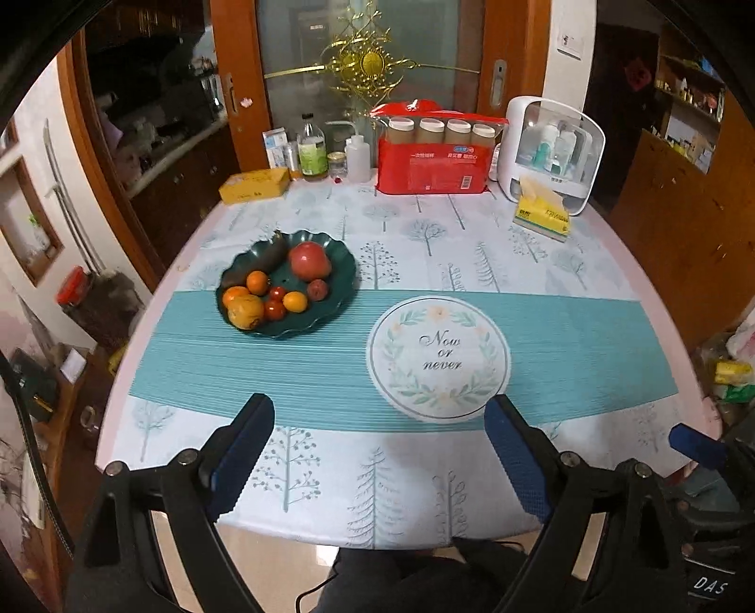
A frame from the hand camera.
<question>Relative to the camera, where is the red apple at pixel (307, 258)? Axes are x right, y down, z forward; units are centimetres.</question>
<answer>[-10.2, -9.2, 42.0]</answer>
